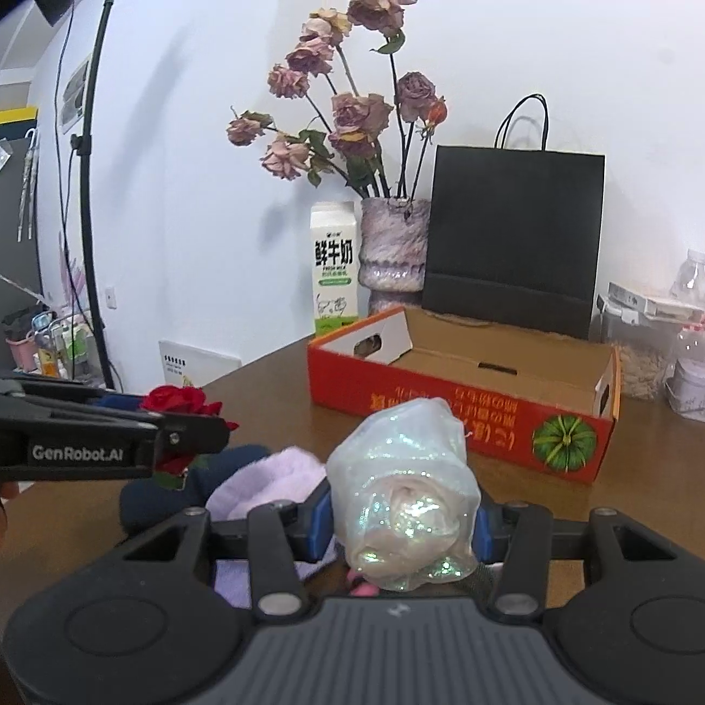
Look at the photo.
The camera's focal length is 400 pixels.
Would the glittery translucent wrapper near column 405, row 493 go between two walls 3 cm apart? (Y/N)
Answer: N
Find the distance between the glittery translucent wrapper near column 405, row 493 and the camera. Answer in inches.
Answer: Its depth is about 4.3 in.
